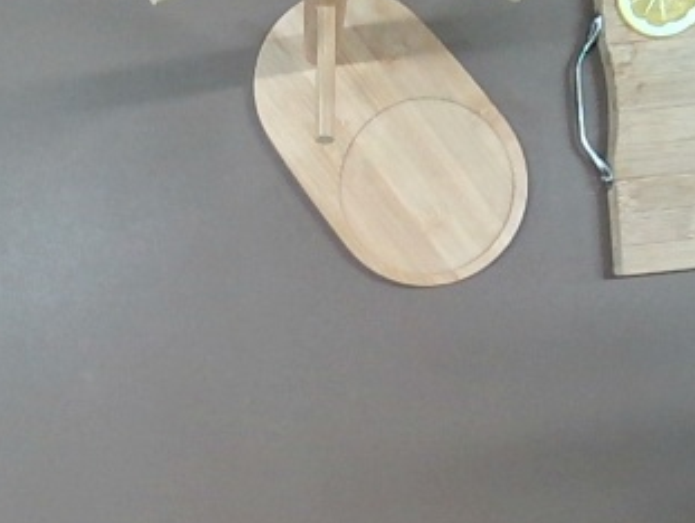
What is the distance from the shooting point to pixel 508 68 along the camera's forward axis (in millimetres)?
628

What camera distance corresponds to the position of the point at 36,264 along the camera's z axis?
0.604 m

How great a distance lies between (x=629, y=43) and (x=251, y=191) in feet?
0.892

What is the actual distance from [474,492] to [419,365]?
10.1 cm

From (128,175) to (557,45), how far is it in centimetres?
31.0

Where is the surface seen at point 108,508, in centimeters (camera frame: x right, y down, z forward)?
(-17.3, 17.8, 60.0)

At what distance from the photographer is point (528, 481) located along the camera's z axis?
0.618 meters

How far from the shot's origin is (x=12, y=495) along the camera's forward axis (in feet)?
1.955

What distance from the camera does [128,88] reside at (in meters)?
0.613

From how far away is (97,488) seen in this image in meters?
0.600

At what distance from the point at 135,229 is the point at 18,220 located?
0.272ft

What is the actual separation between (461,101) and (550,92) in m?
0.065

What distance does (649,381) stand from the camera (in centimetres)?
62.6

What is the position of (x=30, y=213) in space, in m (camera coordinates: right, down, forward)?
(-0.224, -0.034, 0.606)

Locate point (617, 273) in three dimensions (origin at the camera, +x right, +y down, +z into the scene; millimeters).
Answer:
(185, 10, 614)

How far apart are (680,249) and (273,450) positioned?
1.027 feet

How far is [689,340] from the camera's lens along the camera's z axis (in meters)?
0.629

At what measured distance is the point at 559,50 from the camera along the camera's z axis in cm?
63.0
